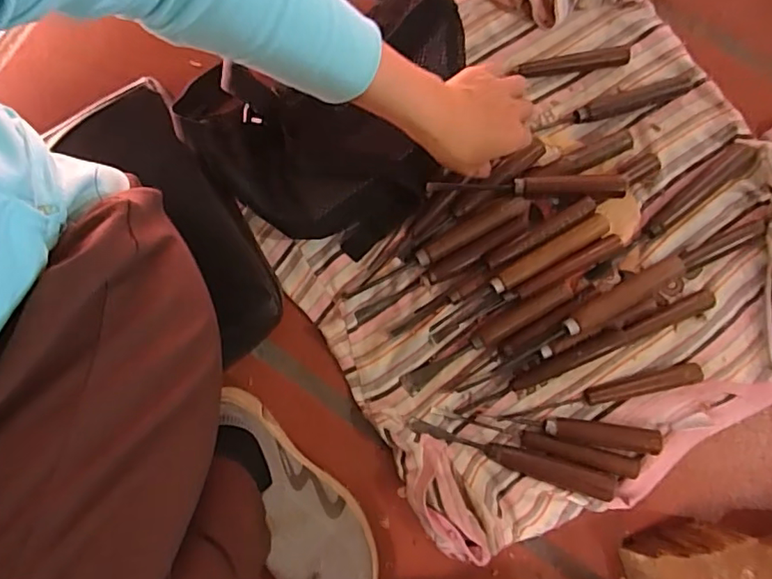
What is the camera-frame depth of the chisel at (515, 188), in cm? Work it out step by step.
Opposite edges: (430, 184), (628, 188)
True size across the line of sight ≈ 18.6 cm
Size in the image = √((628 - 430)² + (188 - 184)²) = 198 px
Focal length ≈ 560 px
Distance from the camera = focal length · true size / size in the image = 560 · 18.6 / 198 = 52.6 cm
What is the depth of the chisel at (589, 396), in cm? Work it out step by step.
Opposite edges: (498, 419), (702, 370)
True size across the line of sight ≈ 19.7 cm
Size in the image = √((702 - 498)² + (419 - 370)²) = 210 px
Distance from the camera = focal length · true size / size in the image = 560 · 19.7 / 210 = 52.5 cm
